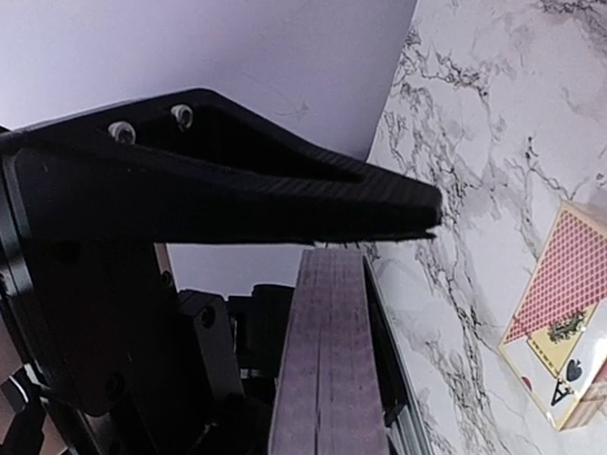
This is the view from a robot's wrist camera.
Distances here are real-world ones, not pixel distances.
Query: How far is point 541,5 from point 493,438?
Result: 10.8 in.
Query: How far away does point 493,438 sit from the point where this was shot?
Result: 9.4 in.
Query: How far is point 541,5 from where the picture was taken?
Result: 8.9 in.
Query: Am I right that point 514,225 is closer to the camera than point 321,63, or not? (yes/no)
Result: Yes.
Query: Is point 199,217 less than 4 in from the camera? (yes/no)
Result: Yes.
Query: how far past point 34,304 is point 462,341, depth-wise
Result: 8.2 in.
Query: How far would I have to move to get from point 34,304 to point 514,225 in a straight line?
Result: 9.9 in.
